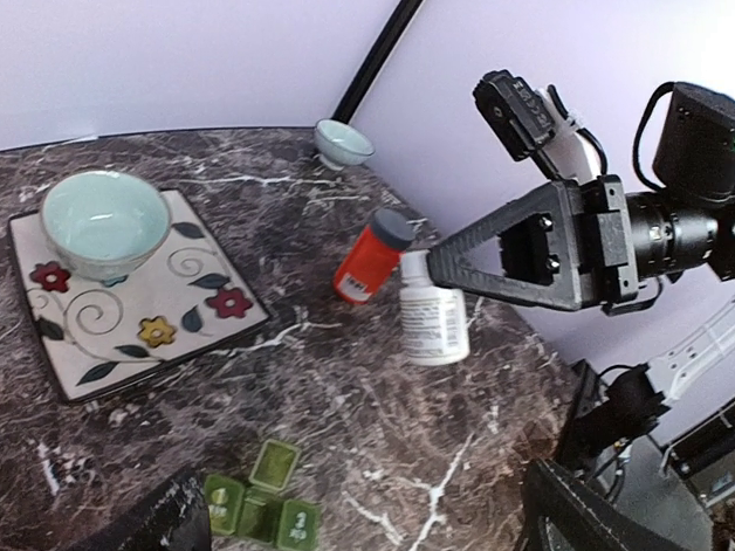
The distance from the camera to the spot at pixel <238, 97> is 62.4 centimeters.
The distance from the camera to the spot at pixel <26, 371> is 22.5 centimeters.
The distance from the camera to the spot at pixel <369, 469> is 33.1 centimeters.
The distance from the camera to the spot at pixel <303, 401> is 34.9 centimeters.
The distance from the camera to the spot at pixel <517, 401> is 50.6 centimeters.
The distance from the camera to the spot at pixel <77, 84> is 38.6 centimeters.
